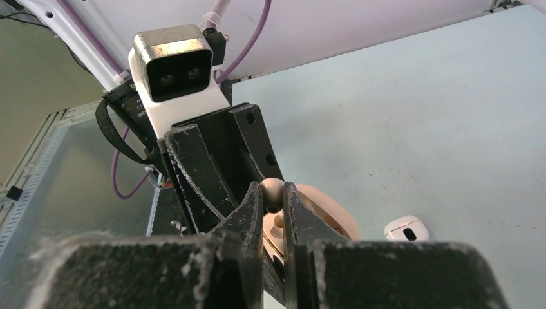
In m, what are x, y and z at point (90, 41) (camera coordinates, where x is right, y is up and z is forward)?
(-0.184, 0.113, 0.273)

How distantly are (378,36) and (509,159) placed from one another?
0.458 m

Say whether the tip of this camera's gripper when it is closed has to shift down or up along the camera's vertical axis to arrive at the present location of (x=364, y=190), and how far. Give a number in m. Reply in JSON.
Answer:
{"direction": "down", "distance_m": 0.039}

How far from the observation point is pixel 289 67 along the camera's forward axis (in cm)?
78.5

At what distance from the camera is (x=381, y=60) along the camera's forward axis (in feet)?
2.058

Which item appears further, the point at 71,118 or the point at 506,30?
the point at 71,118

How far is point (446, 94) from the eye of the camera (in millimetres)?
523

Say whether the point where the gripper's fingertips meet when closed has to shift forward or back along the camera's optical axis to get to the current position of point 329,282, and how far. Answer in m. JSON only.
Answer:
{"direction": "back", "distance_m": 0.114}

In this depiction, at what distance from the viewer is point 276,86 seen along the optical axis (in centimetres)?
66.5

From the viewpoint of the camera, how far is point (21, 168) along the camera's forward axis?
0.723m

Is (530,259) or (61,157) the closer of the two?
(530,259)

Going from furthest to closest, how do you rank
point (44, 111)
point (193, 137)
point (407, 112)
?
point (44, 111) → point (407, 112) → point (193, 137)

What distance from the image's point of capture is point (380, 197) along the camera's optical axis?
1.428ft

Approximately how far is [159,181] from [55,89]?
2.594 ft

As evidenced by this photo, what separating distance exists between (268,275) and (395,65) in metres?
0.588

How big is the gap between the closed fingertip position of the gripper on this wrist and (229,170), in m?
0.062

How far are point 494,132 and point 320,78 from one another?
35.0cm

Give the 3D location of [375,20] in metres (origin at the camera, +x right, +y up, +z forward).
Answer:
(0.255, 0.342, 0.699)

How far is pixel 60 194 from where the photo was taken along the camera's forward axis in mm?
625

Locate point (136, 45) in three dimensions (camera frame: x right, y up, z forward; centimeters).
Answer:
(-8.1, 6.4, 16.0)

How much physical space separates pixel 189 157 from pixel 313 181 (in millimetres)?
337

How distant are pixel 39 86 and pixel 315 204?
1.302 metres

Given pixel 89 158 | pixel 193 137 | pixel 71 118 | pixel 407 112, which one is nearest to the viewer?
pixel 193 137

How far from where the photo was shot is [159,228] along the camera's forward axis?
1.641 ft

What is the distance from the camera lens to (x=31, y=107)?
3.121ft

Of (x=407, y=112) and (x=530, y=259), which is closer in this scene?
(x=530, y=259)

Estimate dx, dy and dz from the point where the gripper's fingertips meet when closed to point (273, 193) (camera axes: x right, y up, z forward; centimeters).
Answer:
(0.0, -0.1, -1.1)
